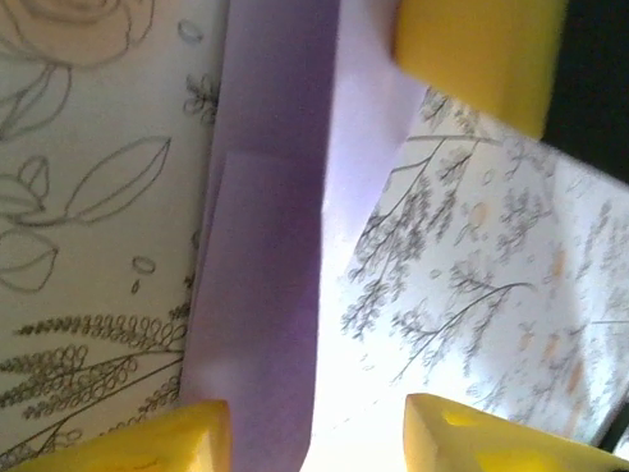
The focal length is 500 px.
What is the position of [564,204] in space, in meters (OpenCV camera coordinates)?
(0.115, -0.015, 0.229)

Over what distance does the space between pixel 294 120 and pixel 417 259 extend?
0.070 metres

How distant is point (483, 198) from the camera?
0.563ft

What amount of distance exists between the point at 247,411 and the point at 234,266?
1.25 inches

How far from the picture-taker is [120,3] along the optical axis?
75mm

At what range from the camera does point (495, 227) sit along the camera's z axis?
0.183m

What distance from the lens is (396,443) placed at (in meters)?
0.164

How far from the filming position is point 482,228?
0.175 meters

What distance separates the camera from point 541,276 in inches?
8.93

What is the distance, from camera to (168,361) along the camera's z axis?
94 mm

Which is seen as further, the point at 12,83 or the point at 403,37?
the point at 403,37

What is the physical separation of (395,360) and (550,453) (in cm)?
8.4

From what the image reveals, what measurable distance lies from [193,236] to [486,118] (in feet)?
0.365

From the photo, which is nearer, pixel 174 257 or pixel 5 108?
pixel 5 108

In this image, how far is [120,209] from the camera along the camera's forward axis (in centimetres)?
8.2

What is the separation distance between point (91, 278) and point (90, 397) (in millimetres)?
21

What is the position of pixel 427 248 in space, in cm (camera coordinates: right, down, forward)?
(3.4, 0.4, 15.2)

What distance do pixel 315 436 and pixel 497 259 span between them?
0.101 meters

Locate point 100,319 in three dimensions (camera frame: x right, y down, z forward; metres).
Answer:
(-0.036, 0.014, 0.083)

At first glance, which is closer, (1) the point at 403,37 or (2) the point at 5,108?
(2) the point at 5,108

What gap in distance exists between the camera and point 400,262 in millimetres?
143
